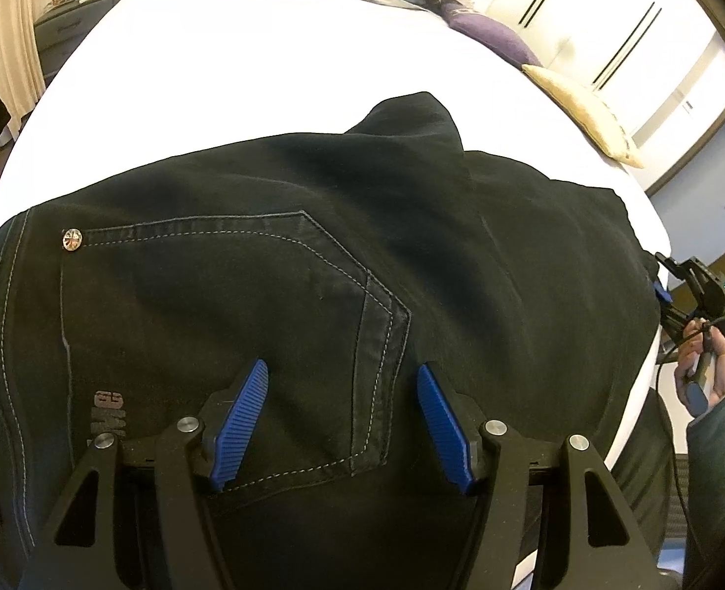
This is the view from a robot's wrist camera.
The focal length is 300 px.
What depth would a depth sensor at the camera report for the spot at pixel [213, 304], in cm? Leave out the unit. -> 12.0
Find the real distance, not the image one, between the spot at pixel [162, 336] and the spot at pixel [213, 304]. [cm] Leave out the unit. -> 2.8
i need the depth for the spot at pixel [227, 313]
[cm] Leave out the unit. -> 12.0
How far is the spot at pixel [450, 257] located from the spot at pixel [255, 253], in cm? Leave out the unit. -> 9.9
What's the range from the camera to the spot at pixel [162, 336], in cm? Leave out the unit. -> 11.0
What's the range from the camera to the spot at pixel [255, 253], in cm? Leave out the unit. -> 12.9
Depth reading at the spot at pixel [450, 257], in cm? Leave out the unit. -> 15.7
